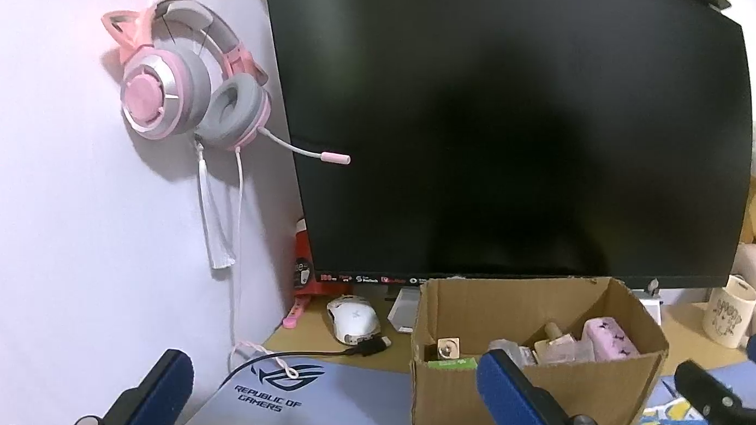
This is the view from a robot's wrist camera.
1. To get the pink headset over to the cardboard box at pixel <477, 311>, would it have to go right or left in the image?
right
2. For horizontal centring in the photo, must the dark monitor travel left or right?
left
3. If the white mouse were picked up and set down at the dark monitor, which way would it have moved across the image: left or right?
right
